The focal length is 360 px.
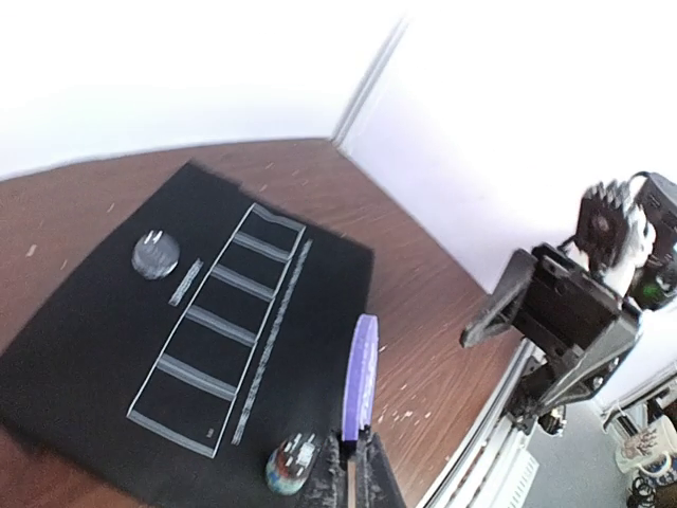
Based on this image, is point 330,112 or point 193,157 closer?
point 193,157

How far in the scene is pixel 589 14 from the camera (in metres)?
0.477

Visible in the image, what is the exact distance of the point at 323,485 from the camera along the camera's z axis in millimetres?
65

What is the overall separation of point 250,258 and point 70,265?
9.94 inches

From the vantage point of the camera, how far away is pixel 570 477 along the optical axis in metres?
0.476

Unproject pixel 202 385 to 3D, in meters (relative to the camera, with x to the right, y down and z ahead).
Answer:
(-0.157, 0.130, 0.345)

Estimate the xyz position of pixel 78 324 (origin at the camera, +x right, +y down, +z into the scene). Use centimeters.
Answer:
(-29.3, 6.5, 30.6)

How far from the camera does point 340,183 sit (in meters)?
0.772

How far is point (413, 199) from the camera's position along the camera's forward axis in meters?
0.880

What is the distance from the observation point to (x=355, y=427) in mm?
85

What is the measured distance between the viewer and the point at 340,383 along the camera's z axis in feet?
1.398

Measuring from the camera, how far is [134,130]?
0.513m

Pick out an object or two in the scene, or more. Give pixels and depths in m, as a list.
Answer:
- purple disc [361,370]: 0.088 m

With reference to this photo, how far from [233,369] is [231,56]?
530 millimetres

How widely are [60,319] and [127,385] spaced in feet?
0.358

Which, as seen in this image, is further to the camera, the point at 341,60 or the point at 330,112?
the point at 330,112

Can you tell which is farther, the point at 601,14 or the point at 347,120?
the point at 347,120

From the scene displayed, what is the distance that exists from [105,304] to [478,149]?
75.5cm
